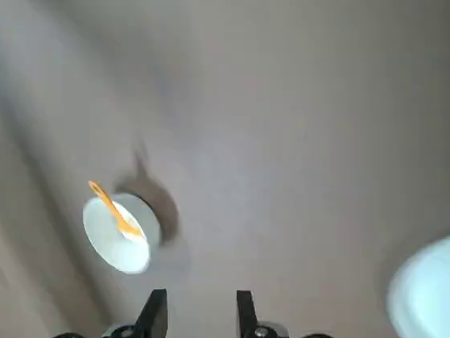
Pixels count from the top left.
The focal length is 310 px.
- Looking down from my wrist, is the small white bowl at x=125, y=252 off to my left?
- Yes
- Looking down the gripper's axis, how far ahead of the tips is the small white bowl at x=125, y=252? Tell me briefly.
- About 31 cm along the axis.
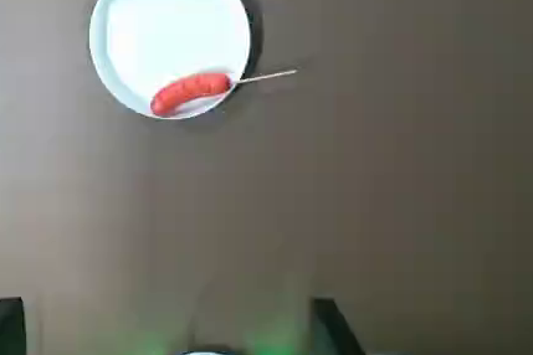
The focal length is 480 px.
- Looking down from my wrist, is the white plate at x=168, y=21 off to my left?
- Yes
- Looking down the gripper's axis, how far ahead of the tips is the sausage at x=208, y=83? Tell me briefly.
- About 41 cm along the axis.
